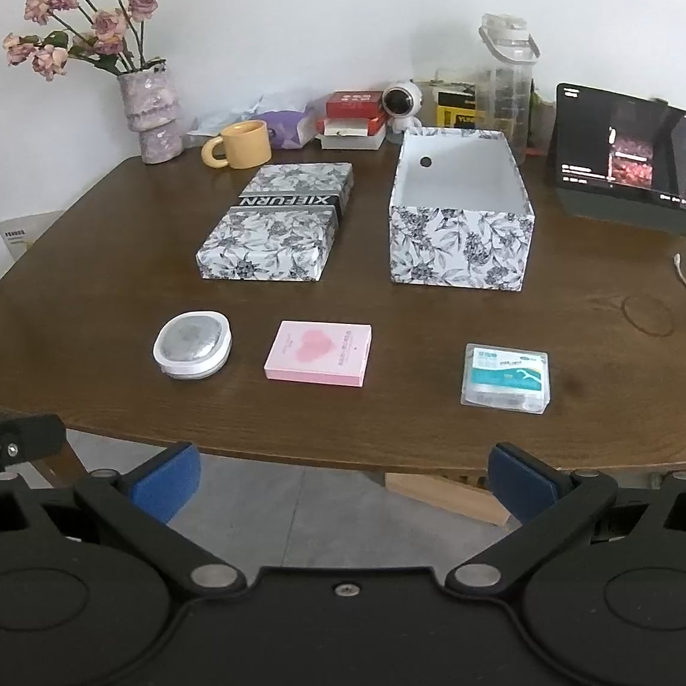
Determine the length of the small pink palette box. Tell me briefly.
Somewhere around 9.2 centimeters.
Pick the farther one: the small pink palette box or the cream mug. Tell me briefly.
Looks like the cream mug.
